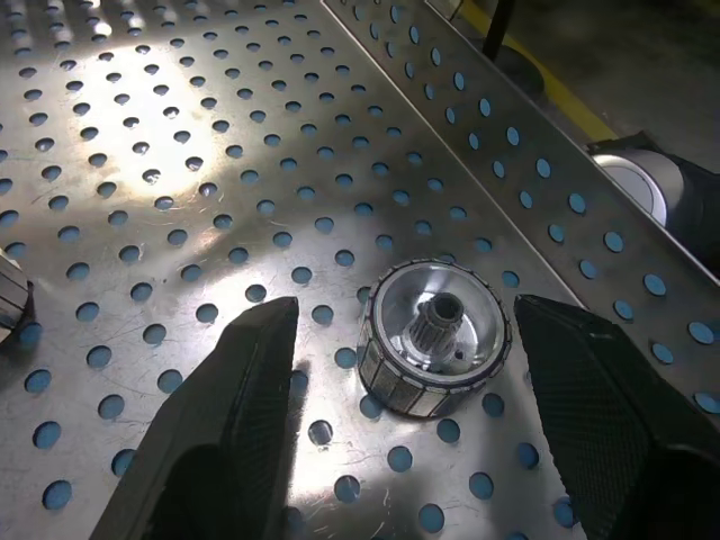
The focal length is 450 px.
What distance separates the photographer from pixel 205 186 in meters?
0.150

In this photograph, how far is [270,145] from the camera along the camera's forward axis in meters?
0.163

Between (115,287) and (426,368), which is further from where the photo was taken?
(115,287)

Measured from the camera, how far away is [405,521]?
0.338 feet

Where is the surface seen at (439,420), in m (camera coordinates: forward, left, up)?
(0.116, -0.021, -0.038)

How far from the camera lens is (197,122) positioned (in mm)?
166

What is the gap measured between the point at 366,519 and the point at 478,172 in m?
0.120

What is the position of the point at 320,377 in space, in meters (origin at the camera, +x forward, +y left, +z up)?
(0.119, 0.011, -0.028)

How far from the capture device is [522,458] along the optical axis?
0.368ft

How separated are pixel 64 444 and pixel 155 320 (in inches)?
1.44

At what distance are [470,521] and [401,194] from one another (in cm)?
10.2

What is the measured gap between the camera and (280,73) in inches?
7.27

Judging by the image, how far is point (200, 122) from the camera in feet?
0.544

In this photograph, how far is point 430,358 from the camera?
0.104 metres

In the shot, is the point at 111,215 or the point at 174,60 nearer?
the point at 111,215

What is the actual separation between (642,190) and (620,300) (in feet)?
0.541

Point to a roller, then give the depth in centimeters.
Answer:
(433, 339), 10.5 centimeters
